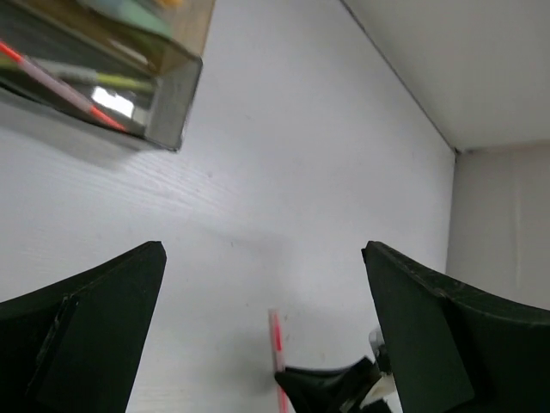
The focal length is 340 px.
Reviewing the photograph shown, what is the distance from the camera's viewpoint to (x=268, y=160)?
41.2 centimetres

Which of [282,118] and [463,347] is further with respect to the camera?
[282,118]

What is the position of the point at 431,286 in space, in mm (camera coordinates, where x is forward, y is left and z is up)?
(92, -42, -21)

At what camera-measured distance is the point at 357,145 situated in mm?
557

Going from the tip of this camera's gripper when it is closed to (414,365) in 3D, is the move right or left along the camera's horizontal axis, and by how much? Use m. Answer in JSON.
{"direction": "right", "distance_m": 0.047}

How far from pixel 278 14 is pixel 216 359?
421 millimetres

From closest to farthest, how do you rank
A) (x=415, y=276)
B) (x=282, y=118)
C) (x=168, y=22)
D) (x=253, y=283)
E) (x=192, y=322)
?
(x=415, y=276)
(x=168, y=22)
(x=192, y=322)
(x=253, y=283)
(x=282, y=118)

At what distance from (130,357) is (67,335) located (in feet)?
0.131

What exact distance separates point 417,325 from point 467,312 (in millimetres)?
27

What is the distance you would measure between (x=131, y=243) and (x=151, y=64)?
156mm

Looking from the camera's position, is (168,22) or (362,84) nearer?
(168,22)

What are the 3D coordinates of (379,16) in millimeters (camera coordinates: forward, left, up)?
(570, -174, 332)

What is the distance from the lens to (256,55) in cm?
40.0

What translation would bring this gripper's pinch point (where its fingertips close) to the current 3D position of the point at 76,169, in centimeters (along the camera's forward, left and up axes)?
(11.2, 15.2, 4.9)

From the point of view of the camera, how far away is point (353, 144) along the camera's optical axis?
550 millimetres

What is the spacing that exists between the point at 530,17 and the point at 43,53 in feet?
2.122

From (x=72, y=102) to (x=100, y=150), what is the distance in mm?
42

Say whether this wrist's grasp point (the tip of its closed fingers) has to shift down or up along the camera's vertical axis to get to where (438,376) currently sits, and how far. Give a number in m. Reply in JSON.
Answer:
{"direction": "down", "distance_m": 0.026}

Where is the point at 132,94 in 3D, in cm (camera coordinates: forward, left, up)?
(28.9, 12.5, 10.1)

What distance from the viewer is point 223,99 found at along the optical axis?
0.365 metres

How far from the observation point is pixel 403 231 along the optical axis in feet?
2.227

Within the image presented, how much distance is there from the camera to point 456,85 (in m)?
0.687

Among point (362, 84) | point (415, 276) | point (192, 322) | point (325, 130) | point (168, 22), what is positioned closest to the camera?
point (415, 276)

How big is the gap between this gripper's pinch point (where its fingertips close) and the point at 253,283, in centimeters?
25.2

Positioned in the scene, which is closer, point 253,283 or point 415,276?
point 415,276

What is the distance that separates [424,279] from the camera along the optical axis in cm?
9.7

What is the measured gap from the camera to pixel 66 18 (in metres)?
0.244
